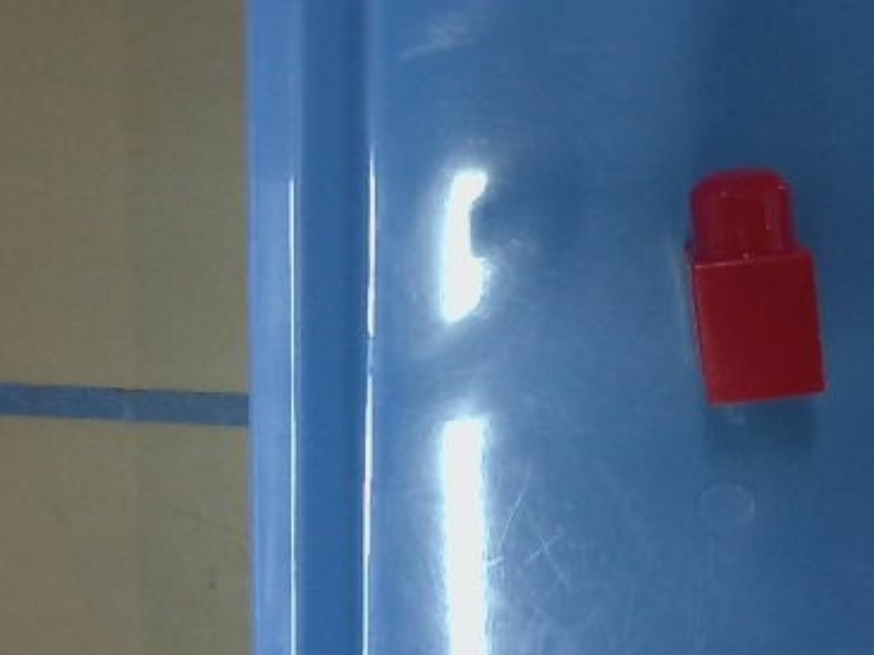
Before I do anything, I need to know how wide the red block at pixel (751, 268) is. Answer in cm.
3.0 centimetres

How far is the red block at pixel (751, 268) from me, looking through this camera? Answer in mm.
272 millimetres

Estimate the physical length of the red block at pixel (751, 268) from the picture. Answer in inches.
2.3 inches

